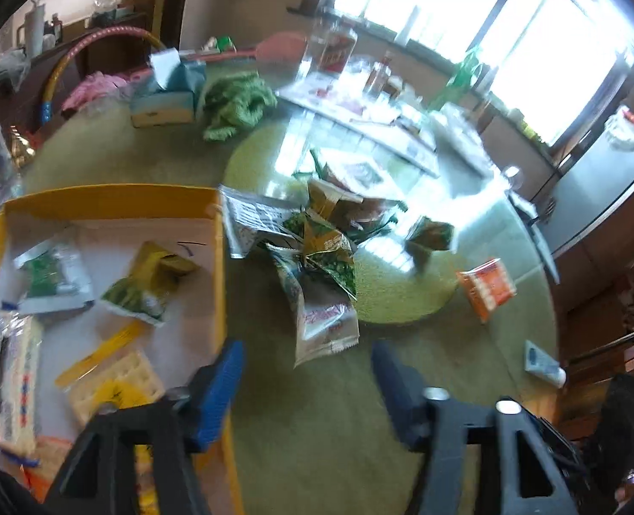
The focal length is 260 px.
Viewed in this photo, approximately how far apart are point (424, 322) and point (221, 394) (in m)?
0.246

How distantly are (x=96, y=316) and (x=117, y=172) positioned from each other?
6.58 inches

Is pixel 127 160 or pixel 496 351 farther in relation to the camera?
pixel 496 351

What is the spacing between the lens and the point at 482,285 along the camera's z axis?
26.9cm

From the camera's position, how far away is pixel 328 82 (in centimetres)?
49.9

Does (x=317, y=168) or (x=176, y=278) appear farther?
(x=317, y=168)

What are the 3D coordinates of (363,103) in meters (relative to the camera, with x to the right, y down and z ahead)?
(0.101, -0.328, 0.484)

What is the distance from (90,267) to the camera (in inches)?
5.79

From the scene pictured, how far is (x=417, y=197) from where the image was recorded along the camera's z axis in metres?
0.356

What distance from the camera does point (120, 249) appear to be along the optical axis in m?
0.164

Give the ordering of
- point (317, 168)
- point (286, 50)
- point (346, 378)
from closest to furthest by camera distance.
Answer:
point (346, 378)
point (317, 168)
point (286, 50)

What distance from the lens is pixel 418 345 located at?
253 millimetres

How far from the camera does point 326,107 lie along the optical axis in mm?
409

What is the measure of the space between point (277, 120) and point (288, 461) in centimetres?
40.4

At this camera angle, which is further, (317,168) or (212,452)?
(317,168)

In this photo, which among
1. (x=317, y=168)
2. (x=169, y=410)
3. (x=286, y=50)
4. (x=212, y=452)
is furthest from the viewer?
(x=286, y=50)

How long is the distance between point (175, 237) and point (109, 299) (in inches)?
2.88

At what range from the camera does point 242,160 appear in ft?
0.908

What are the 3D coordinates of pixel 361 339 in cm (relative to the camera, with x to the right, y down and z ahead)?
(4.2, 7.6, 23.4)

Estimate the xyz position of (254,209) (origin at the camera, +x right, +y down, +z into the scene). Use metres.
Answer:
(-0.052, -0.040, 0.213)

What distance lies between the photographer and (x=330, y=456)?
172 millimetres

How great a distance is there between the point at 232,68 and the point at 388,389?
1.948 ft

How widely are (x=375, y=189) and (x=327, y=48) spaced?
0.556 m
